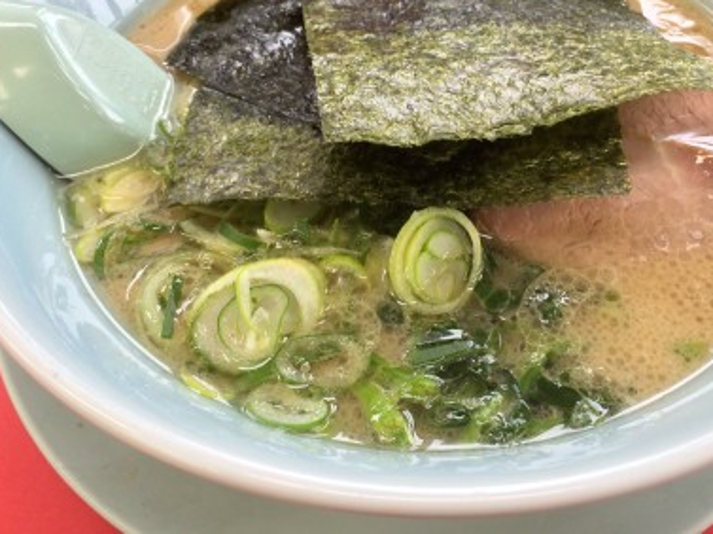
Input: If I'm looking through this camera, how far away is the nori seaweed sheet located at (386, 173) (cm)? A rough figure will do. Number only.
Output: 28
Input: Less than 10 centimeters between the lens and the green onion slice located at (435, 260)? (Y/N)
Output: N
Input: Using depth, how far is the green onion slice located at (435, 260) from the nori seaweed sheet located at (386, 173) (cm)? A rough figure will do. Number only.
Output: 2
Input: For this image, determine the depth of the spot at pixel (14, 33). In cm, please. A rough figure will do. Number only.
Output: 28
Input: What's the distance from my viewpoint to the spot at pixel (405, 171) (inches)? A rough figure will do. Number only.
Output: 11
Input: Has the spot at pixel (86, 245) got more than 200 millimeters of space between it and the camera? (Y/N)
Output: Y
